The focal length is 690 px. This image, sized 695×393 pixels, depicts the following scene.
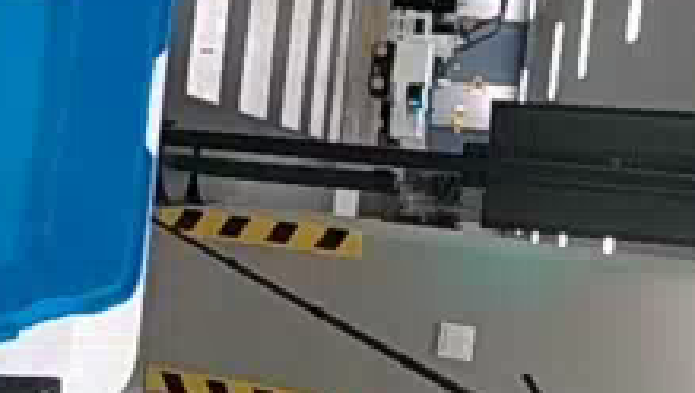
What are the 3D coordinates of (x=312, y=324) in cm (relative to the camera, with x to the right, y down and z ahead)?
(-13.6, 48.1, 259.7)

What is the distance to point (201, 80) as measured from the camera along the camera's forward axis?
116.68 inches

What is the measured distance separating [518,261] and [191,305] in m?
1.241

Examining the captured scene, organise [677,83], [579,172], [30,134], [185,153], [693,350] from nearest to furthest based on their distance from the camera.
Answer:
[30,134] < [579,172] < [693,350] < [185,153] < [677,83]

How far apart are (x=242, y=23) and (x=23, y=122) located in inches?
118.67

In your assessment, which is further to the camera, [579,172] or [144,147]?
[579,172]

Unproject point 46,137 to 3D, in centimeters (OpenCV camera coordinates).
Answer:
(-23.6, -4.6, 52.4)

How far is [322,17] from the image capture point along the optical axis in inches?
208.89

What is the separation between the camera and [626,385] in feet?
7.981

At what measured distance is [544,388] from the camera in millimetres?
2473

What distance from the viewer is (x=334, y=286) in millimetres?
2587

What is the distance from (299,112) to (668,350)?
3.186 metres

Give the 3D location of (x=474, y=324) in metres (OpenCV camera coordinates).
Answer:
(0.449, 0.459, 2.509)

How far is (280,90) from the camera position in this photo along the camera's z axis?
4.309m

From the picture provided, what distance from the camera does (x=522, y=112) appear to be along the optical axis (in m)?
1.832

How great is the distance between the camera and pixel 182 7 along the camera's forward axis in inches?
104.21

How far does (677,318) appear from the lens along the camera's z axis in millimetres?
2405

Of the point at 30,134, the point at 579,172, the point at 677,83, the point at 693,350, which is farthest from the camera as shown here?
the point at 677,83

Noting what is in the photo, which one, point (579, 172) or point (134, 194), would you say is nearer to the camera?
point (134, 194)

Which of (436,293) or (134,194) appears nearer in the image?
(134,194)

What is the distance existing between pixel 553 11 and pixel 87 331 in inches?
365.17

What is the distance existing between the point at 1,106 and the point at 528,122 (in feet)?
5.001

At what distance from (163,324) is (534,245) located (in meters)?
1.448
